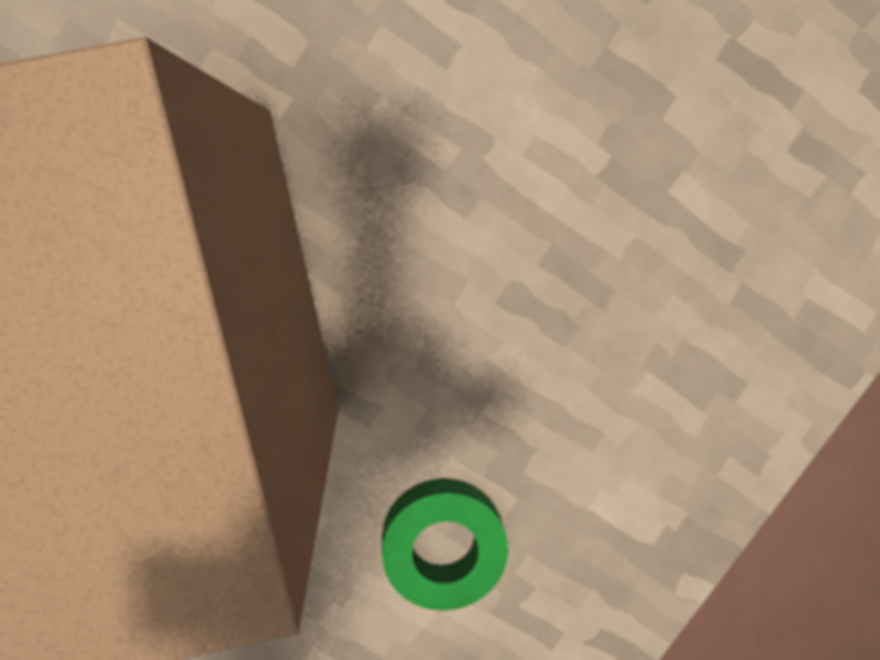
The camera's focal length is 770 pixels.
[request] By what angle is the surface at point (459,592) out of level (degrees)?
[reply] 1
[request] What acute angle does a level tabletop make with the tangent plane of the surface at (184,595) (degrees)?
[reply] 0
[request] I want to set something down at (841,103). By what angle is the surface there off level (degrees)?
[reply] 0
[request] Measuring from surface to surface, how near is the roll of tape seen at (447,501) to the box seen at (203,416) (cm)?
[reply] 5.3
